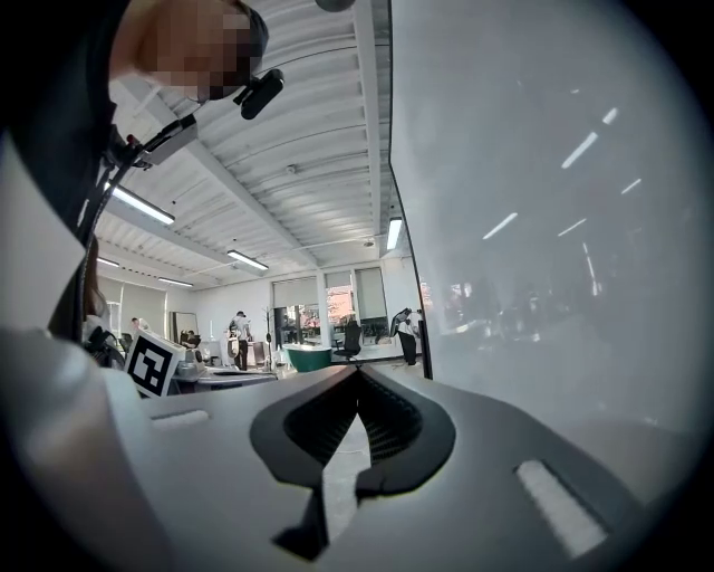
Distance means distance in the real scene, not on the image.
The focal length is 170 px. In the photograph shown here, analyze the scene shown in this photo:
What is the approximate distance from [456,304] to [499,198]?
18.7 centimetres

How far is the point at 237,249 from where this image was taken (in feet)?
10.090

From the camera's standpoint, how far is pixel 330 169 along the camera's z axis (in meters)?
1.722

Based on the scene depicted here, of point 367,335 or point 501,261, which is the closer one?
point 501,261

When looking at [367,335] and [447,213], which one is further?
[367,335]

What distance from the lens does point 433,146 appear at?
22.4 centimetres

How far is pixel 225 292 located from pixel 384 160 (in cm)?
494.3

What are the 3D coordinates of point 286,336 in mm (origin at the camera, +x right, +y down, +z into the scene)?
(-1785, 1315, 3841)

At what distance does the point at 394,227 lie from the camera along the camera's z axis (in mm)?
2540

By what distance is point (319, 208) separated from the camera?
238.6 cm

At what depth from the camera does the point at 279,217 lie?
2.429 metres

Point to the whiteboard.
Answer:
(536,223)

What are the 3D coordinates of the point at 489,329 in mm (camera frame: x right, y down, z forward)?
(170, 60, 185)

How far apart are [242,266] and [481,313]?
418.4cm

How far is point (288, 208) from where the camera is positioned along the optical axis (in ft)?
7.428

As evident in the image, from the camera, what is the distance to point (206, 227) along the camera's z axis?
7.169 ft

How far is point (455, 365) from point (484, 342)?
11.8 centimetres
